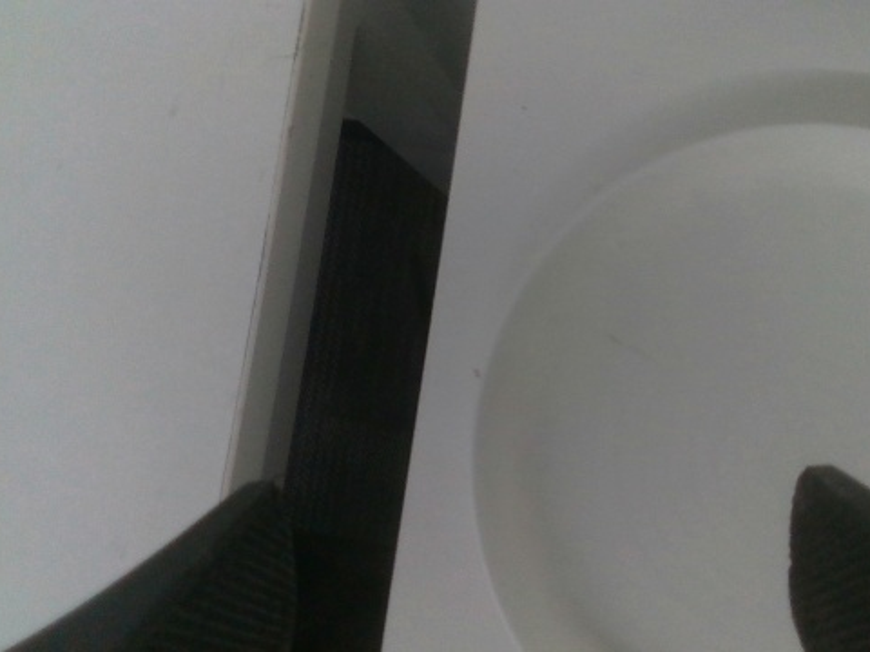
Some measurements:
Measure the sideways offset of the white bowl near x=785, y=363 from the jaws. (Unit: inches) A rough figure will do. 3 to the right
Along the gripper's axis, how far is the white bowl near x=785, y=363 ahead of the jaws (inches)? A rough figure will do. Digits only. 5
